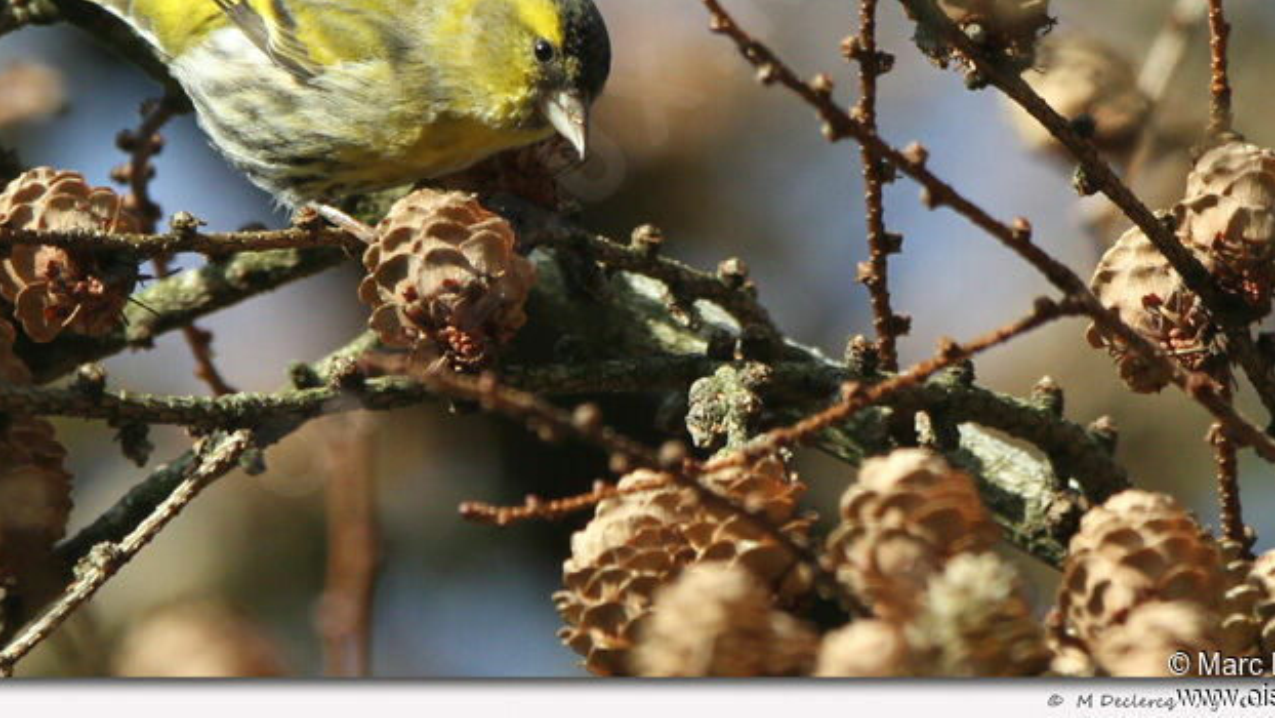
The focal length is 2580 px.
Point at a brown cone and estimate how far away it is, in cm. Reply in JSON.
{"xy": [669, 546], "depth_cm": 37.6}
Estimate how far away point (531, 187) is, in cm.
49.2
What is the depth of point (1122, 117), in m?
0.440
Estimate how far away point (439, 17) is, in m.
0.559
